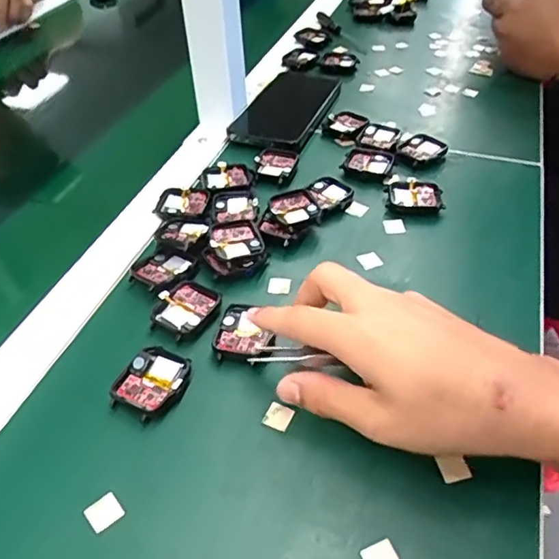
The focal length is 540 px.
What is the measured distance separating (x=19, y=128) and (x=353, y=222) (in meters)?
1.022

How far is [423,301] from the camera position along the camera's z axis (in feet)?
0.971

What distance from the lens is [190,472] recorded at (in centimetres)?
29.4

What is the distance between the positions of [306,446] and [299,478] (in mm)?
20

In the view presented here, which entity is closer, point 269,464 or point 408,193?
point 269,464

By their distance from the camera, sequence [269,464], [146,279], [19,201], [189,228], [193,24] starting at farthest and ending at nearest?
1. [19,201]
2. [193,24]
3. [189,228]
4. [146,279]
5. [269,464]

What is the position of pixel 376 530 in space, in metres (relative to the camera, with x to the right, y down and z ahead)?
(0.049, 0.127, 0.271)

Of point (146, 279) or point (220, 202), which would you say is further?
point (220, 202)

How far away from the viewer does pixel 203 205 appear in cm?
45.5

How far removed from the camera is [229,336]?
1.160ft

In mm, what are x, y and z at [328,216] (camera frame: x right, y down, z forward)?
(40, -52, 446)

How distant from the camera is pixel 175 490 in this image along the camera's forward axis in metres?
0.287

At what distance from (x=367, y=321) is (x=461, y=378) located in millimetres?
53

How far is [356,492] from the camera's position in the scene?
28.8 cm

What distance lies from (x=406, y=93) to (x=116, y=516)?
1.769ft

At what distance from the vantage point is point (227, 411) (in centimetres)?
32.2

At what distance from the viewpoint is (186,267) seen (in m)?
0.393

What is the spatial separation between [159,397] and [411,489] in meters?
0.152

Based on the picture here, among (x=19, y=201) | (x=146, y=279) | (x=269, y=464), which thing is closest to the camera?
(x=269, y=464)

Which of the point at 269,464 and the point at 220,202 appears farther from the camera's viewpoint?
the point at 220,202

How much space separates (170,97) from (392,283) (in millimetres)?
804

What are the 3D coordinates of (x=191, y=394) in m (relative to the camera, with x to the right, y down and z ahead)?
(-0.053, 0.070, 0.327)

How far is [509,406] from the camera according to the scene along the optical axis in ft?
0.828
